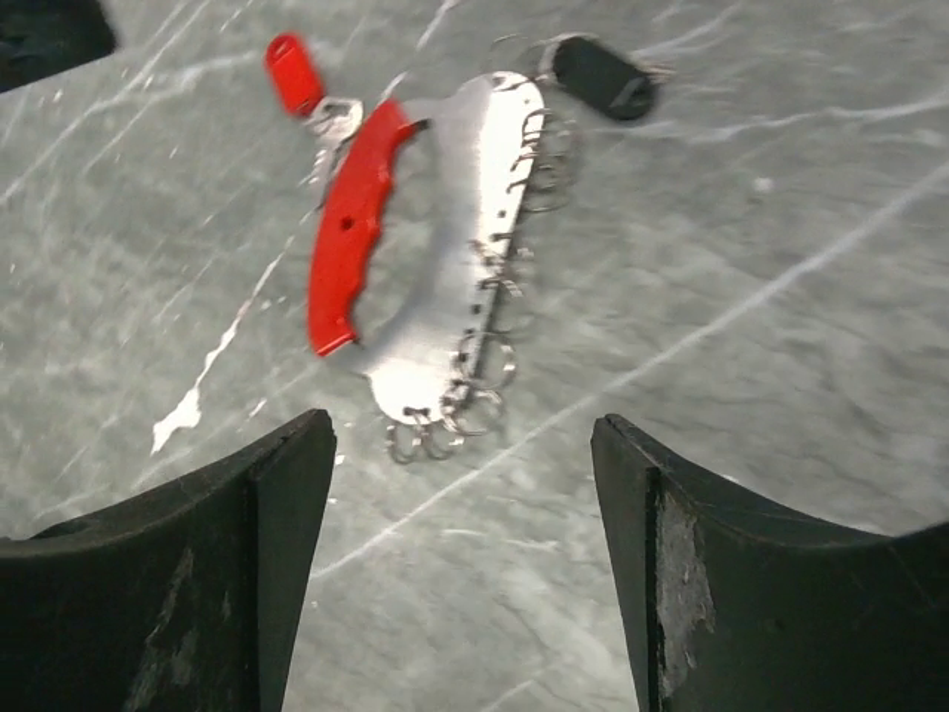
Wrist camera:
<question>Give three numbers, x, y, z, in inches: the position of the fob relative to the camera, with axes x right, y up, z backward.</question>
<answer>1.7, 4.4, -9.3</answer>
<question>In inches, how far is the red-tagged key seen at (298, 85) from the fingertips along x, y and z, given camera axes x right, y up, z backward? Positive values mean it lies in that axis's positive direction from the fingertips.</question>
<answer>-3.4, 5.7, -5.0</answer>
